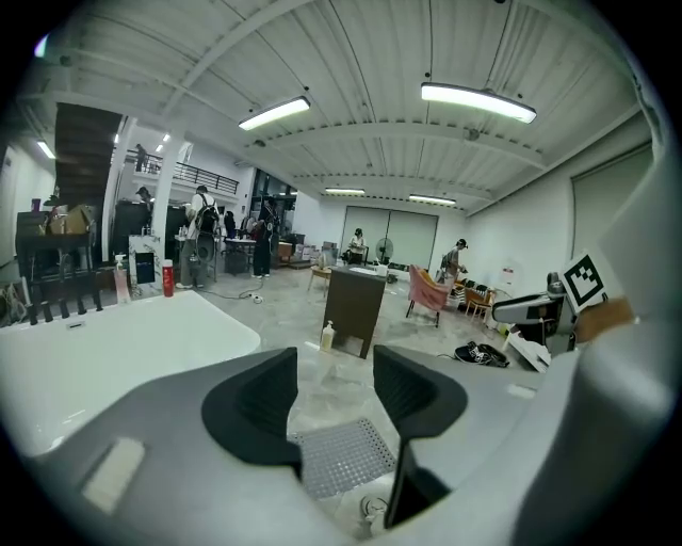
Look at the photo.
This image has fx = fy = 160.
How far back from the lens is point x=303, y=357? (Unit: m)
Approx. 1.254 m

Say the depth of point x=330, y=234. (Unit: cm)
Approx. 521.6 cm

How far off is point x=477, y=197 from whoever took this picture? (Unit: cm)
Approx. 294.3 cm

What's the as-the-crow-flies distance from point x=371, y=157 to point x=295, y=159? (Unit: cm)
Approx. 176.9 cm

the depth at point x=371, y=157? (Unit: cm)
Approx. 291.4 cm

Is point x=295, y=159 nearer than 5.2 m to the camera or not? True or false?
True

